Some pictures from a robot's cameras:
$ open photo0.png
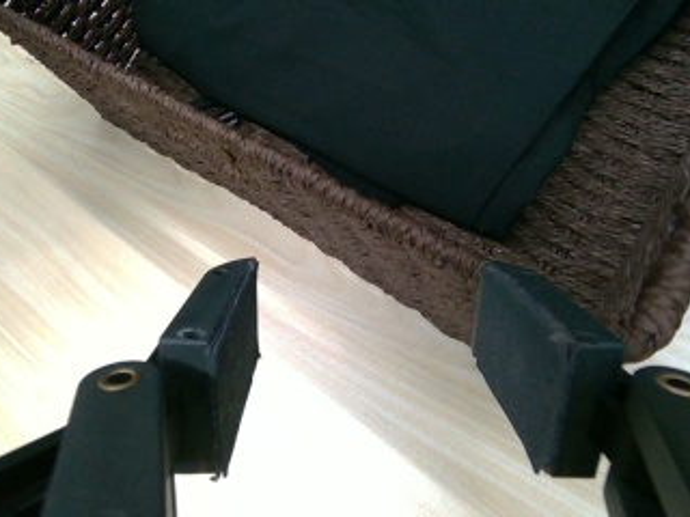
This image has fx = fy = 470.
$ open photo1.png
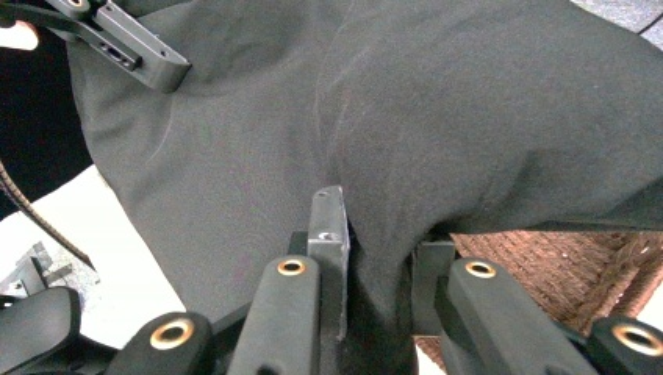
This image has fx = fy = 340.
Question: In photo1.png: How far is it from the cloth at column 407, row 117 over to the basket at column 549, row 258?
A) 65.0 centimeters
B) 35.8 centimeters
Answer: B) 35.8 centimeters

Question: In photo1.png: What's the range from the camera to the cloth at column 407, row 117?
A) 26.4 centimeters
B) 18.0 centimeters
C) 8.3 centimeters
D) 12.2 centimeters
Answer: C) 8.3 centimeters

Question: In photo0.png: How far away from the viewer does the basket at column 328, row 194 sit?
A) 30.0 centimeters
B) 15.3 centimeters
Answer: B) 15.3 centimeters

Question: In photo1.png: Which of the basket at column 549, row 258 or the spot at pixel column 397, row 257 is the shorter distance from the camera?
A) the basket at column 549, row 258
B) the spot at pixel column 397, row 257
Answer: B) the spot at pixel column 397, row 257

